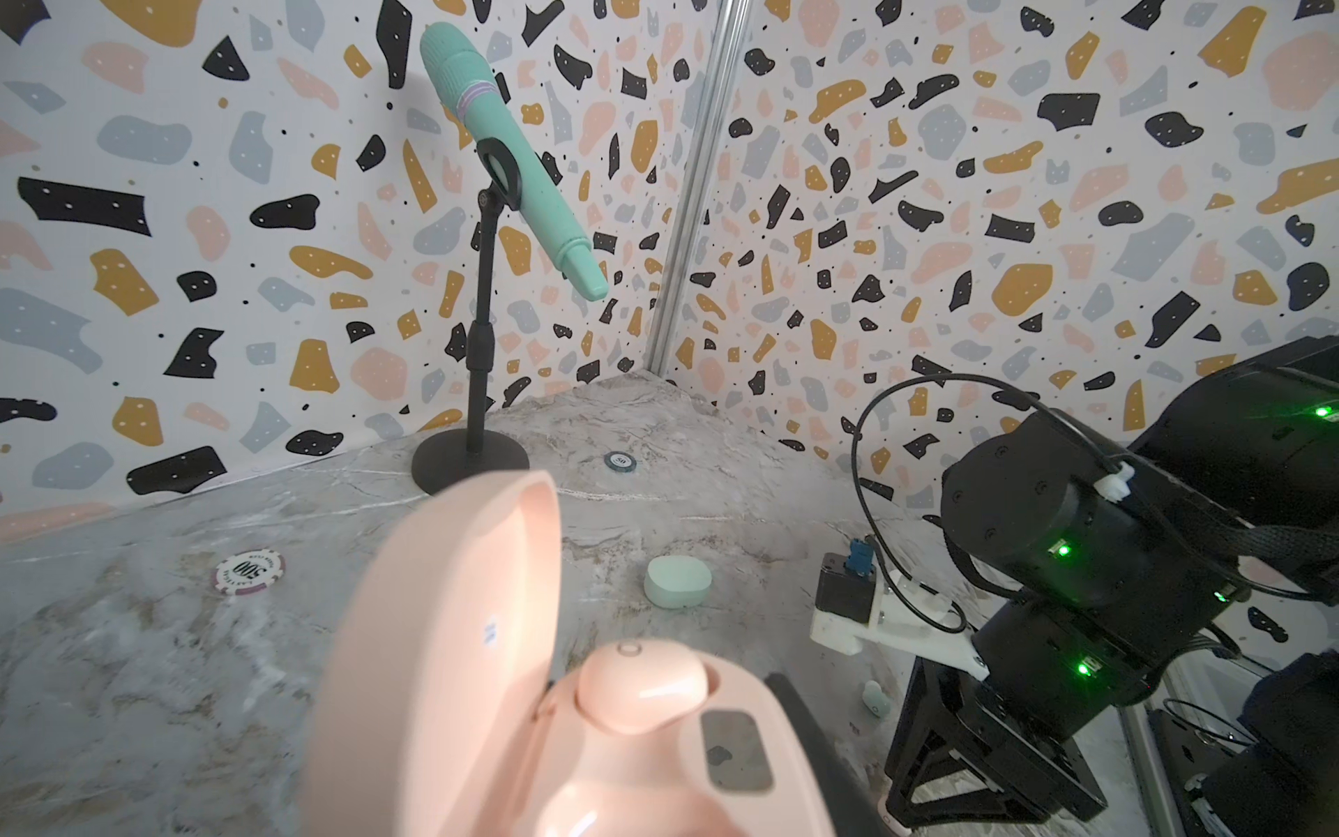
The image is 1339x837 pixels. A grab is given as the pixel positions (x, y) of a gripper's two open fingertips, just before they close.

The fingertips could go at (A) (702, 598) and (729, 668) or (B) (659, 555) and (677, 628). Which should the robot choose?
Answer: B

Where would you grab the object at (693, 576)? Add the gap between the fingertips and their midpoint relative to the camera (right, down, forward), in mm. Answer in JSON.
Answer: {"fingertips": [[635, 591], [713, 590]], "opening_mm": 74, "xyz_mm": [13, 125, 418]}

